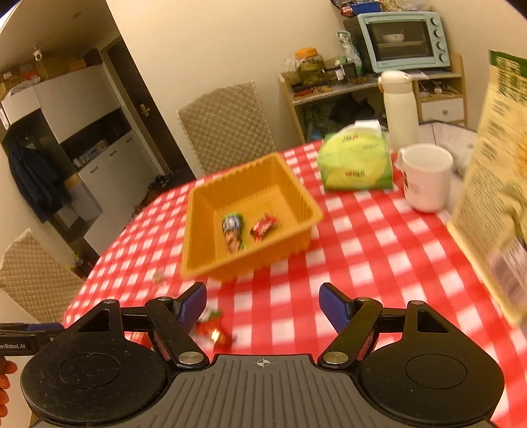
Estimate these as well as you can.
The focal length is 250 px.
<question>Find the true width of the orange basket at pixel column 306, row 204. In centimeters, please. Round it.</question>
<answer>22 cm</answer>
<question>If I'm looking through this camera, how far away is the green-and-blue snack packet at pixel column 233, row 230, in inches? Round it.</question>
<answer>17 in</answer>
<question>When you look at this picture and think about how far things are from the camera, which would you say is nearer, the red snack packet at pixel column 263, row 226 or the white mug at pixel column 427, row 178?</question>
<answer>the white mug</answer>
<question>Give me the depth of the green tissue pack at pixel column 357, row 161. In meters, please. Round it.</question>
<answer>0.39 m</answer>
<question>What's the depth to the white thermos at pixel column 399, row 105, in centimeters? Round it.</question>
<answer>38 cm</answer>
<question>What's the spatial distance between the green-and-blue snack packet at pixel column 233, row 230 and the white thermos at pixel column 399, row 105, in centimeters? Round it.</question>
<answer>40 cm</answer>
